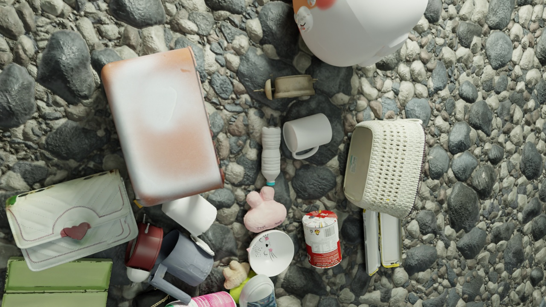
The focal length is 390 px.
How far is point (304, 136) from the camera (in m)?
0.887
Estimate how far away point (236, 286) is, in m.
0.912
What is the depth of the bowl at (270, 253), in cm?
94.2
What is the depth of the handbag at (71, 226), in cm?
73.7
